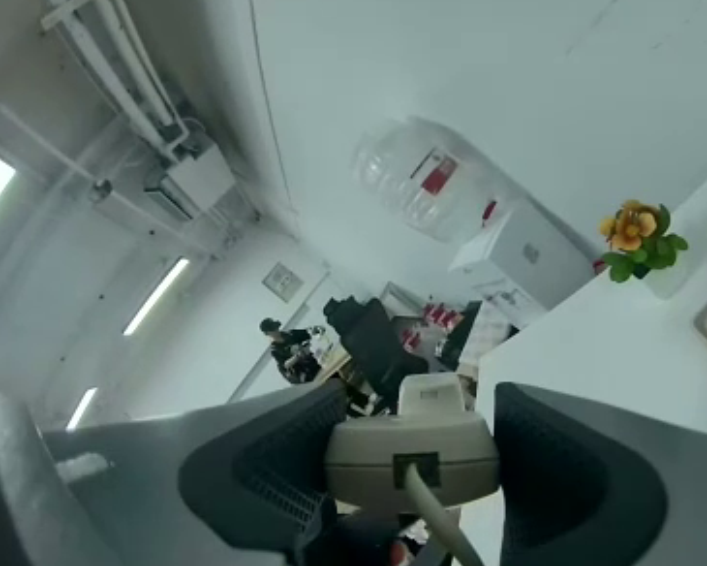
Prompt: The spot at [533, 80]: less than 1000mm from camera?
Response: Yes.

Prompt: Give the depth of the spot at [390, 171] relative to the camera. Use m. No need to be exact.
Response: Approximately 0.87m.

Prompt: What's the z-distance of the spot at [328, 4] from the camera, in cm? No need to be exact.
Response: Estimated at 69cm.

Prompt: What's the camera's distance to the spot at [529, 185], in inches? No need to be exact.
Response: The camera is 30in from the spot at [529, 185].

